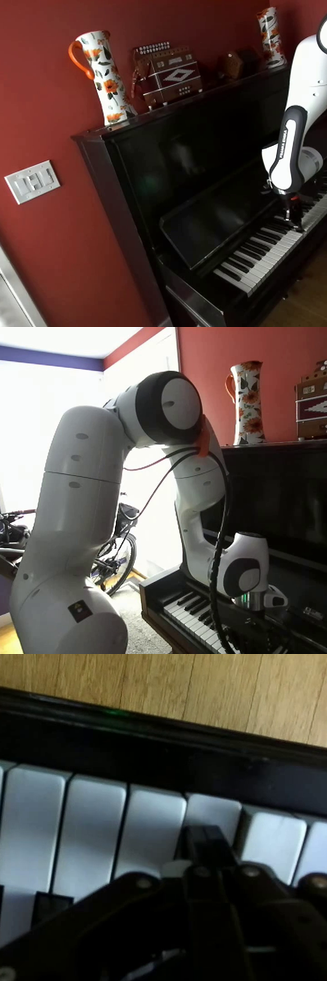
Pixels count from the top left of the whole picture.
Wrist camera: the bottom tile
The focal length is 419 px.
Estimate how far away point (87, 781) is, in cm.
15.9
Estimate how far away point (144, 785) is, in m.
0.172
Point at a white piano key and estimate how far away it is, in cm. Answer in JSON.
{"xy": [213, 811], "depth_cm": 16.3}
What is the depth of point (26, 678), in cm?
84.9
